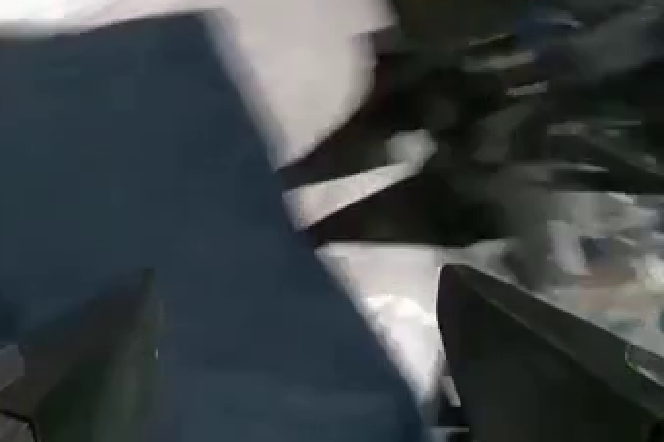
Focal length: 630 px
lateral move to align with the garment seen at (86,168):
left by 78 millimetres
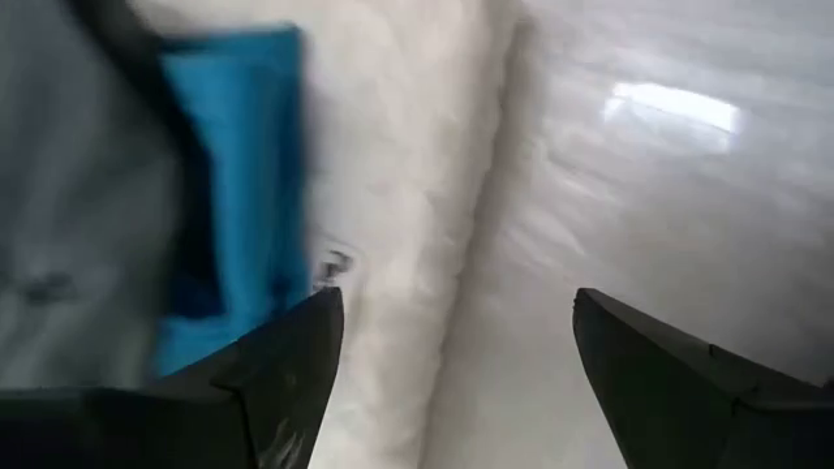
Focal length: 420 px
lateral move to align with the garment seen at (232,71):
left by 63 millimetres
